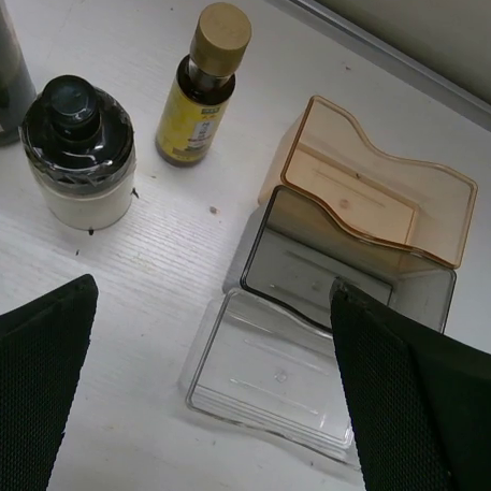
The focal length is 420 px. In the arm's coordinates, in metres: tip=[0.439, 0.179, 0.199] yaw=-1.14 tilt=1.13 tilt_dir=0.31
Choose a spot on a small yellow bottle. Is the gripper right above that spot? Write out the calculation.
Small yellow bottle: at (203, 85)
Where the gripper would land: (160, 314)
Offset right in the image ≈ 0.008 m
Offset up in the image ≈ 0.124 m
Image right, in the arm's axes = (cos(yaw), sin(yaw)) = (cos(-1.14), sin(-1.14)) = (0.418, -0.909)
Image up, in the arm's axes = (-sin(yaw), cos(yaw)) = (0.909, 0.418)
Move = offset right × image right + offset up × image up = 0.008 × (0.418, -0.909) + 0.124 × (0.909, 0.418) = (0.116, 0.045) m
New position = tip + move = (0.439, 0.179) + (0.116, 0.045) = (0.555, 0.224) m
Distance to move = √(0.116² + 0.045²) = 0.124 m
Lined up (within 0.02 m)? 0.124 ≥ 0.02, so no
